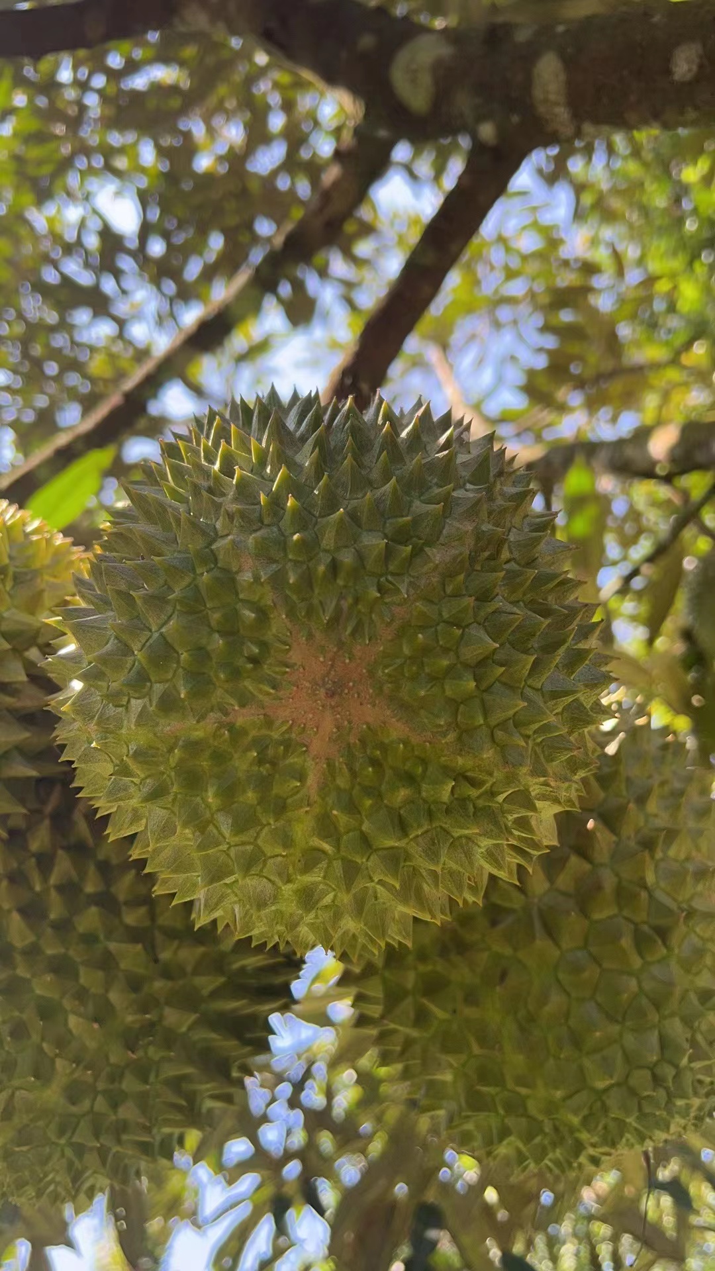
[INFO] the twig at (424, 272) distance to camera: 0.768 m
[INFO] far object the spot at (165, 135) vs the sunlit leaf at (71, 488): the spot at (165, 135)
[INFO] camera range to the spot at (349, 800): 0.561 m
